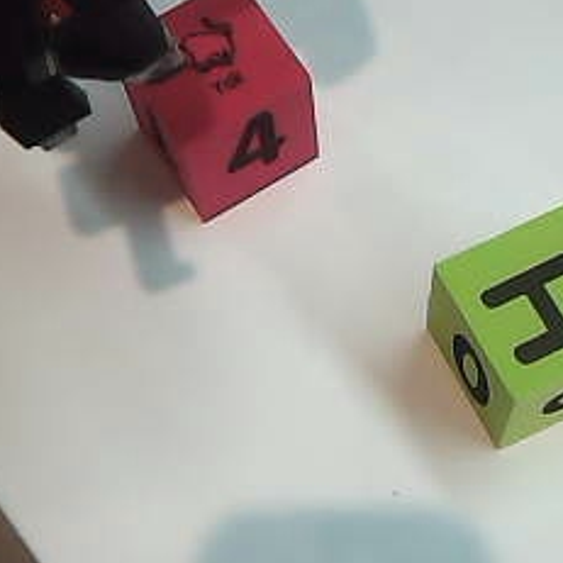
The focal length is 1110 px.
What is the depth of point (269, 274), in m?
0.393
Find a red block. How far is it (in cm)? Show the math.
Location: (232, 118)
Edge pixels: (166, 13), (277, 180)
Apparent size = √((277 − 166)² + (180 − 13)²) = 201 px
Physical size ≈ 6.8 cm
Distance = focal length × physical size ÷ apparent size = 1110 × 6.8 ÷ 201 = 37.6 cm
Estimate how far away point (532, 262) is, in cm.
33.1
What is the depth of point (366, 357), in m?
0.379
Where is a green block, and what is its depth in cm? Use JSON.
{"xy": [544, 320], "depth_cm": 32.5}
